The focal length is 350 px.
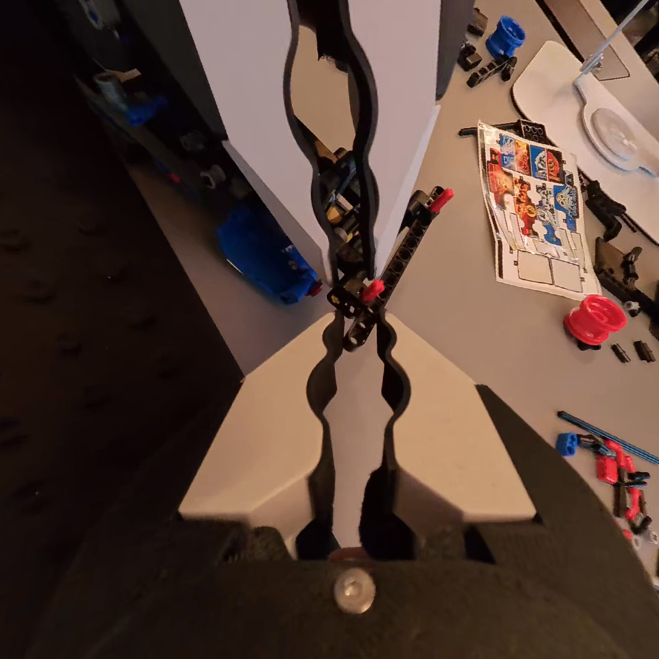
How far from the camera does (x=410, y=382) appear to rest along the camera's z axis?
92 millimetres

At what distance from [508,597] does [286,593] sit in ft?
0.102

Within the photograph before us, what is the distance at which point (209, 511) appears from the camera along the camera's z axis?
64 millimetres

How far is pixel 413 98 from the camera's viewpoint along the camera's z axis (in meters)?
0.105

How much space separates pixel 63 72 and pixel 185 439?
183 mm

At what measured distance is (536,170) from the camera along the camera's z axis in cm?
29.1

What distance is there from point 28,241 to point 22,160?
0.114 ft

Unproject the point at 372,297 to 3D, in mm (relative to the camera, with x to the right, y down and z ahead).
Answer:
(18, -12, 136)

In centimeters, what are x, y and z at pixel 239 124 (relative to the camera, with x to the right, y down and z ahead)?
(-2.4, -5.7, 10.4)

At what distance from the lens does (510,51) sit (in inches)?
13.09

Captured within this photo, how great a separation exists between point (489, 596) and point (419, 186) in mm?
246

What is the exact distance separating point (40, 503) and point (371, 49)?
0.163m

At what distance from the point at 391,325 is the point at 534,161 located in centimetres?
27.4

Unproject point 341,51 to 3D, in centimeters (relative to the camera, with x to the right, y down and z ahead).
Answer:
(0.5, -8.7, 11.5)

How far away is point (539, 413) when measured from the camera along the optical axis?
20.9 centimetres

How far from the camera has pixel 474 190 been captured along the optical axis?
0.263 m

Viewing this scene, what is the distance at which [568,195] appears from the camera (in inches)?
11.48

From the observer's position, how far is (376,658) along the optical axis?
4.0 centimetres
